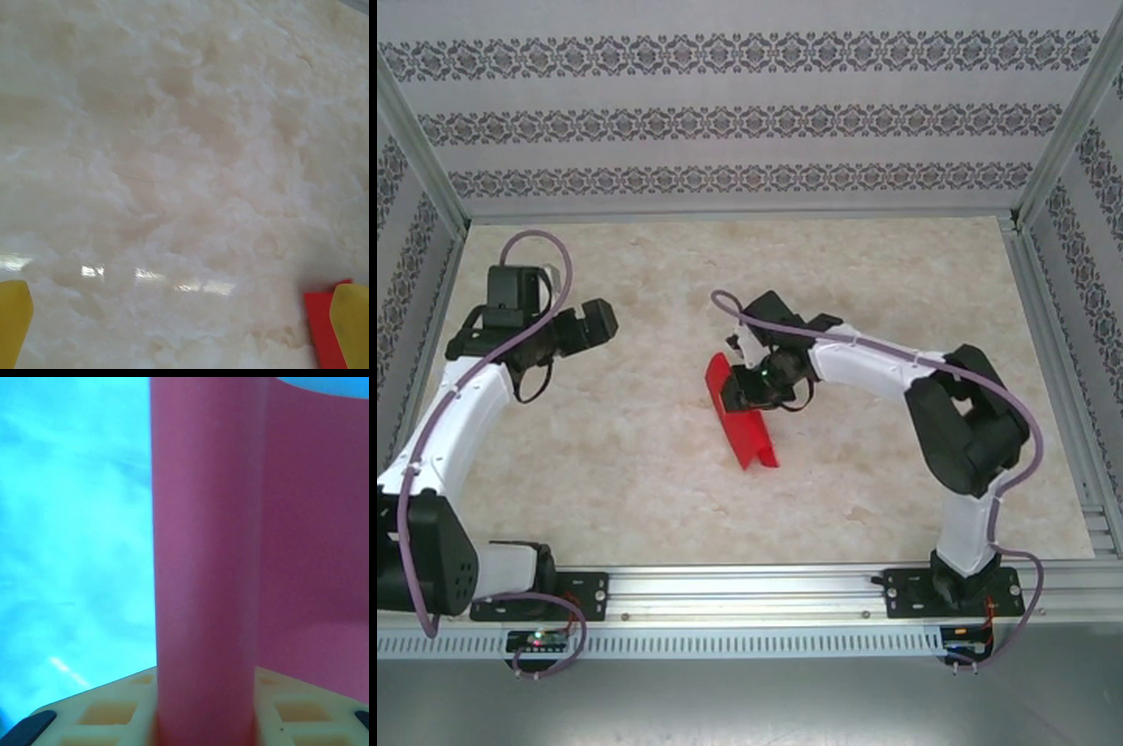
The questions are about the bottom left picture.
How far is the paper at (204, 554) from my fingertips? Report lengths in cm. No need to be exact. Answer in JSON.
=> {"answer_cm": 5}
